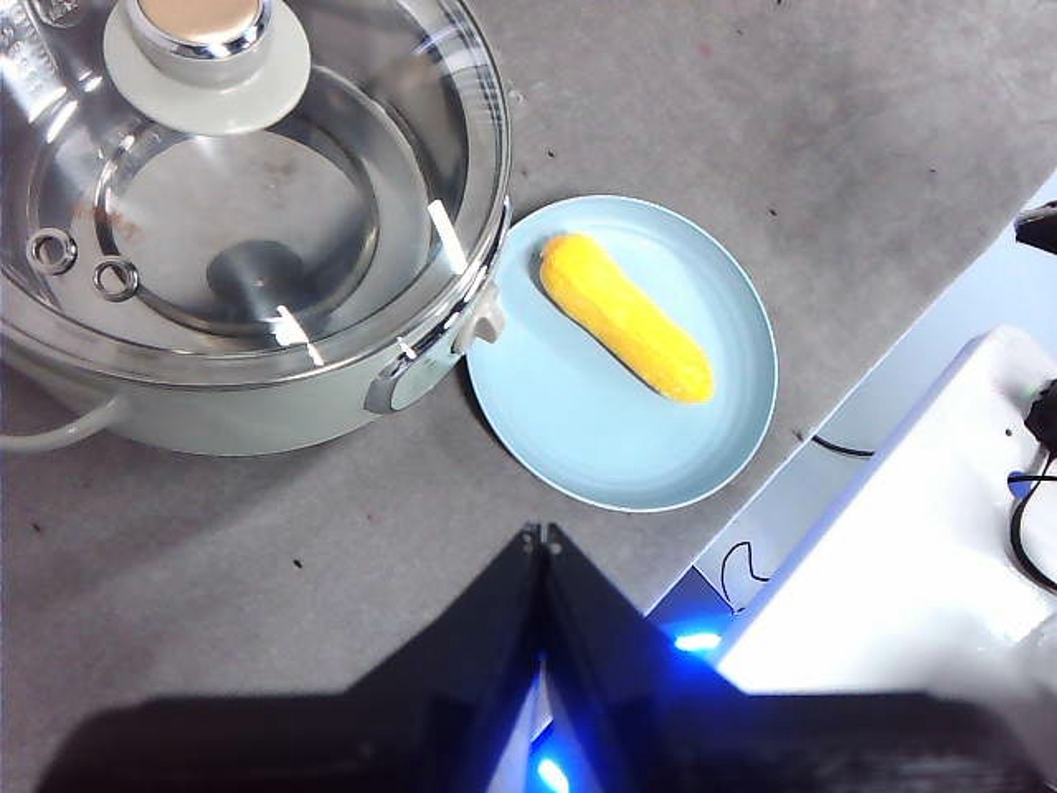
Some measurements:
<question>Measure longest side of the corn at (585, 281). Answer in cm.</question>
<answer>13.4 cm.</answer>
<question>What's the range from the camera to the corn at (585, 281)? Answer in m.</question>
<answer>0.442 m.</answer>
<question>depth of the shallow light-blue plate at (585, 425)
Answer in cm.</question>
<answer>44.9 cm.</answer>
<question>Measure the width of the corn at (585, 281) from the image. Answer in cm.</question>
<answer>3.8 cm.</answer>
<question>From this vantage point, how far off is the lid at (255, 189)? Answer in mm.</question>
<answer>369 mm.</answer>
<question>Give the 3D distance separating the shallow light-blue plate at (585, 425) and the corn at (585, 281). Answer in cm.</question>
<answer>8.6 cm.</answer>
